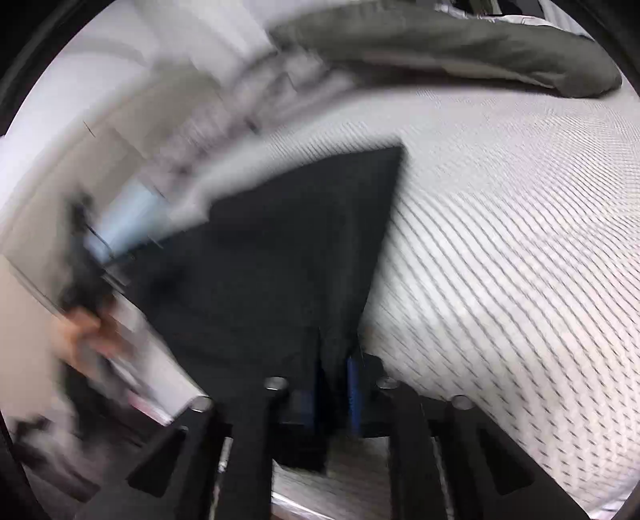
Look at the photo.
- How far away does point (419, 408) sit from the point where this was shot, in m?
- I'd estimate 0.06 meters.
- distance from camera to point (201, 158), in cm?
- 92 centimeters, roughly.
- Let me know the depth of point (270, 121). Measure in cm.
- I'd say 68 centimeters.
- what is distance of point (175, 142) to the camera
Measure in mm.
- Approximately 861 millimeters.
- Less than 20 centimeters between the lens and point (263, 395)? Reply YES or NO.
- YES.
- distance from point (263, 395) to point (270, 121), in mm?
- My estimate is 833 millimeters.
